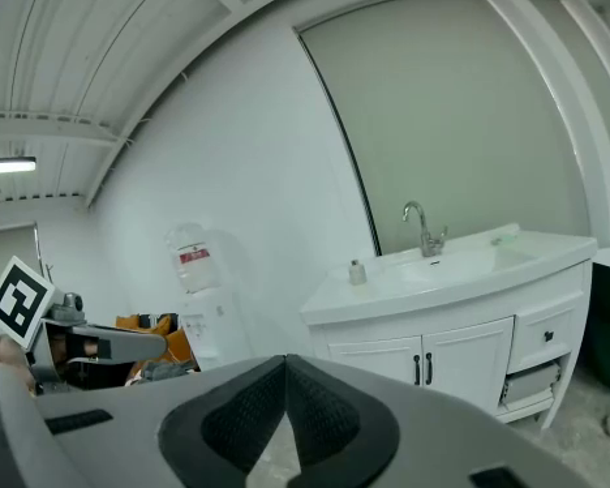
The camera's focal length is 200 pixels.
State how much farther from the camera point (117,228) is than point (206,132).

About 0.73 m.

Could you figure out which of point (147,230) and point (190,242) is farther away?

Point (147,230).

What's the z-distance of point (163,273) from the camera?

About 1.69 m.

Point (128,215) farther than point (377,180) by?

About 0.77 m.

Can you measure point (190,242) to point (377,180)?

About 1.24 m.

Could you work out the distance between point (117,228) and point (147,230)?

About 0.96 m.

